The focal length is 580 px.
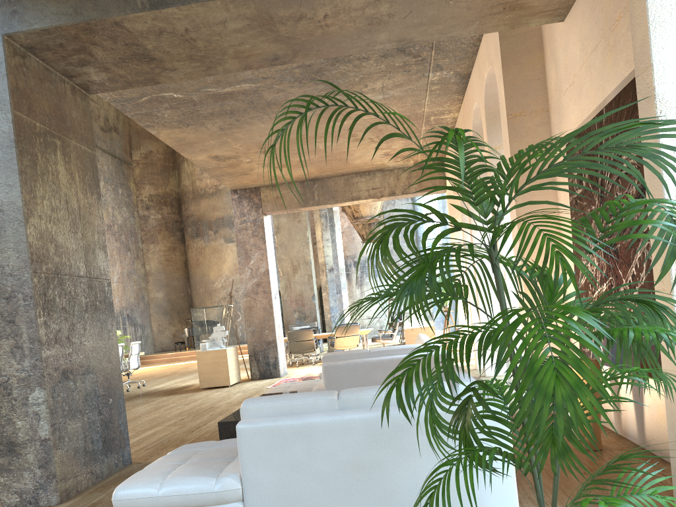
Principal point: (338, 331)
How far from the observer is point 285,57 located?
4.76 m

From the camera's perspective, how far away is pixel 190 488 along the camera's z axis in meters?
2.94

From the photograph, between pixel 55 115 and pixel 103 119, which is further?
pixel 103 119

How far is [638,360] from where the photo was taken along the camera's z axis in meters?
2.34

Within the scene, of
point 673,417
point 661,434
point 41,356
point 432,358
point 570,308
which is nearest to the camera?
point 570,308

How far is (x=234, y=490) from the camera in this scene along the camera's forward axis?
293 centimetres

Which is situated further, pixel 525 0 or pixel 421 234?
pixel 421 234

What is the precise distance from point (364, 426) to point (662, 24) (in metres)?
2.19

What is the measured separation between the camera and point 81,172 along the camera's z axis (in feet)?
15.8

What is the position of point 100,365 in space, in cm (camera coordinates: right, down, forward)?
(-196, 28, 479)

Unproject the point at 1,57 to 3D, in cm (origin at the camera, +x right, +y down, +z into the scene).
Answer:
(-231, -188, 398)

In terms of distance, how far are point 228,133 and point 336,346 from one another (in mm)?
6520

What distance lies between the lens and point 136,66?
182 inches

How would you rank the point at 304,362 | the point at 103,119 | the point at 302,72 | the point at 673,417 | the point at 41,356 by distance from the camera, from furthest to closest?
the point at 103,119, the point at 304,362, the point at 302,72, the point at 41,356, the point at 673,417

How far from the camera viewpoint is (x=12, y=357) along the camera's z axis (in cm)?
405

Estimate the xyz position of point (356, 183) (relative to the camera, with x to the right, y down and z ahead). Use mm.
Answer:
(370, -2909, 11395)

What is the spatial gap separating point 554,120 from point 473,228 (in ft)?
12.8

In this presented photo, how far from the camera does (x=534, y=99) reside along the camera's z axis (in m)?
5.30

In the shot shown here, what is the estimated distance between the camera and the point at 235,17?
4.06 meters

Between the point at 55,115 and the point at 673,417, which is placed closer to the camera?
the point at 673,417

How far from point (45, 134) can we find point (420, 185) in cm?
800

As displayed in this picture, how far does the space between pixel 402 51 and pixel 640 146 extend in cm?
515

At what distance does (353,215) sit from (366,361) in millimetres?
10388
